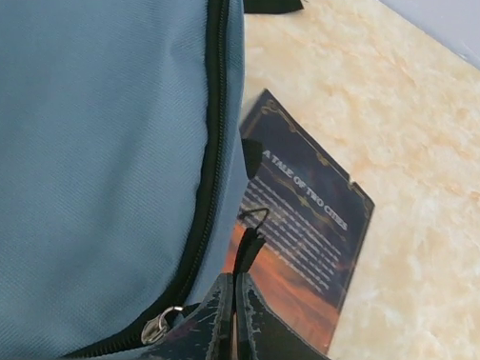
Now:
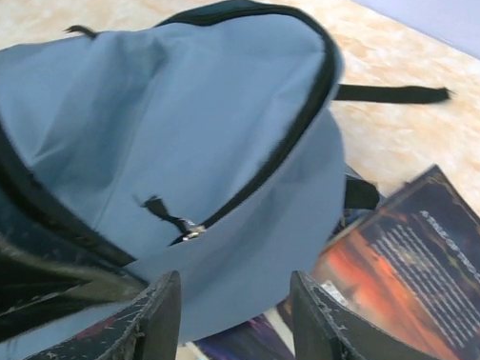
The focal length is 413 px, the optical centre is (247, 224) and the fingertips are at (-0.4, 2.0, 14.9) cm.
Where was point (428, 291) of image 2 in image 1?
[289, 245]
